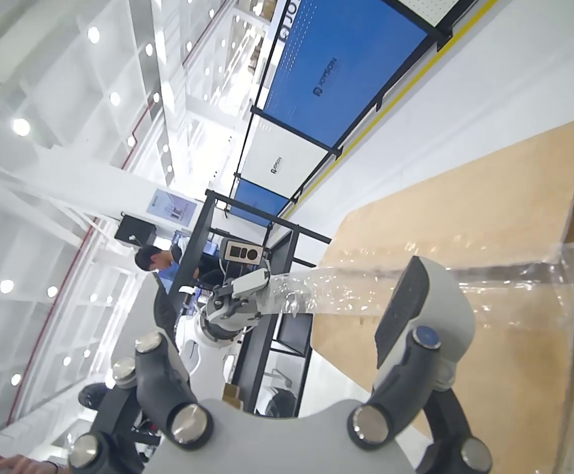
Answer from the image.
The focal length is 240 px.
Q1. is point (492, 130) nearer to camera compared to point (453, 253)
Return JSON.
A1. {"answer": false}

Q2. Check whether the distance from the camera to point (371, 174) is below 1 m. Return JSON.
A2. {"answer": false}

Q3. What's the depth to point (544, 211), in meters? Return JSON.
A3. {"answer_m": 0.15}

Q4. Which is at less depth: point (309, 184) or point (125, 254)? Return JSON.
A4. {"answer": "point (309, 184)"}

